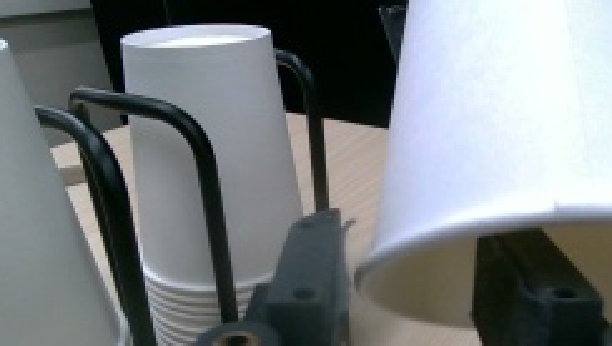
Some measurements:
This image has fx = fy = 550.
> Does the camera see point (31,86) from a shorter distance than point (287,149)?
(a) No
(b) Yes
(a)
> i need the depth for point (154,204)
(a) 21.1 centimeters
(b) 34.6 centimeters
(a)
> Please determine how far apart point (154,204) and point (287,149) are.
(a) 3.7 centimeters
(b) 5.5 centimeters
(b)
> does point (507,166) sit closer to the lens than point (71,249) does
(a) No
(b) Yes
(b)
